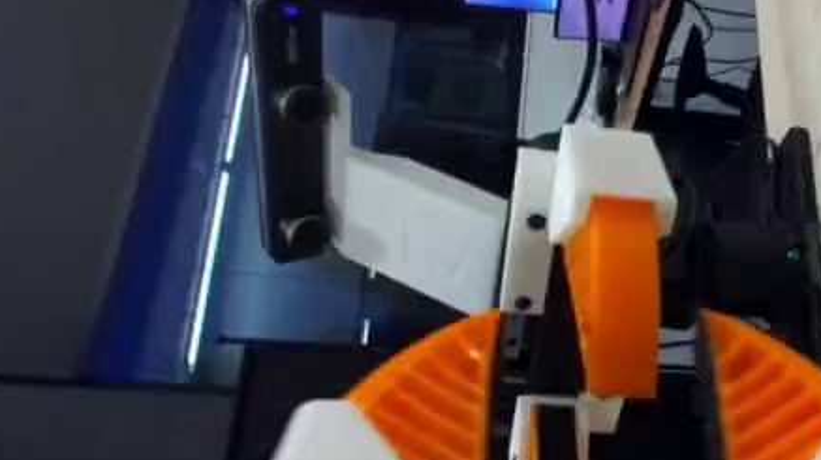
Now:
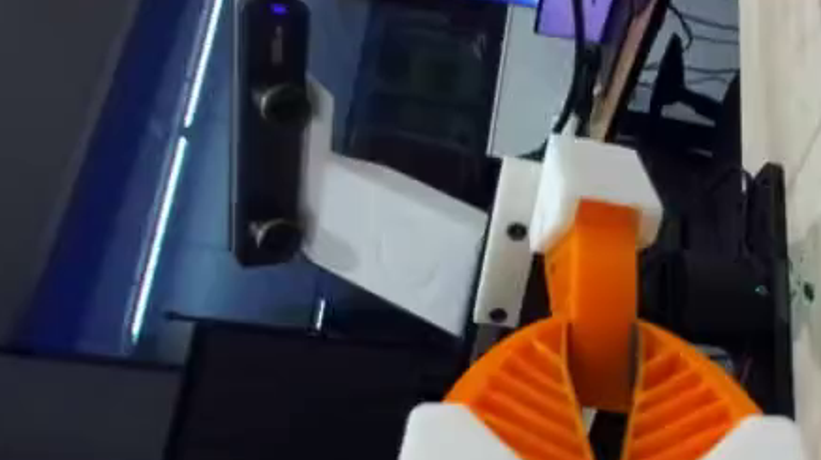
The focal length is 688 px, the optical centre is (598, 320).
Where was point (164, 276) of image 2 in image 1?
[215, 304]
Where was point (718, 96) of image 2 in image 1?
[742, 83]
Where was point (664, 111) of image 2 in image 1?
[688, 104]
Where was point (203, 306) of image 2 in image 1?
[253, 329]
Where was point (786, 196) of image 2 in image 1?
[813, 159]
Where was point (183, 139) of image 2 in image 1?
[225, 174]
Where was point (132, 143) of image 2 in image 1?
[177, 179]
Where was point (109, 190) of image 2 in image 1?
[159, 225]
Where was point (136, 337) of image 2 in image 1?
[193, 363]
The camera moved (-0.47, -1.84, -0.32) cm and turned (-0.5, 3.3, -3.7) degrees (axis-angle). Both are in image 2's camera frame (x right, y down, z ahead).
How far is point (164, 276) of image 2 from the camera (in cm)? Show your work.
Match in image 1: (215, 304)
Lens distortion: small
Corrected for the turn = (215, 304) rotated by (0.5, -3.3, 3.7) degrees = (163, 270)
Parallax in y = 270 - 276 = -6 px, too small to triangulate
Estimated depth ≈ 241.6 cm
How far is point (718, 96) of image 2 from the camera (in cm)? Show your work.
Match in image 1: (742, 83)
Lens distortion: small
Corrected for the turn = (742, 83) rotated by (0.5, -3.3, 3.7) degrees = (716, 87)
Parallax in y = 87 - 96 = -9 px, too small to triangulate
Estimated depth ≈ 211.1 cm
